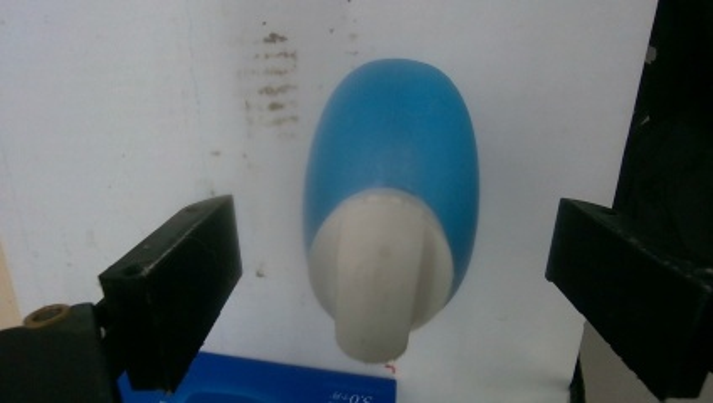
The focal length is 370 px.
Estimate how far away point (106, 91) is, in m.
0.276
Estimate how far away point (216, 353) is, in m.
0.329
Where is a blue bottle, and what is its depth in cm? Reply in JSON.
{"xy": [362, 230], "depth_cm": 7.8}
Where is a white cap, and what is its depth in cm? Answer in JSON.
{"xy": [379, 252], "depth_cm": 7.6}
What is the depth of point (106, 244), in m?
0.314
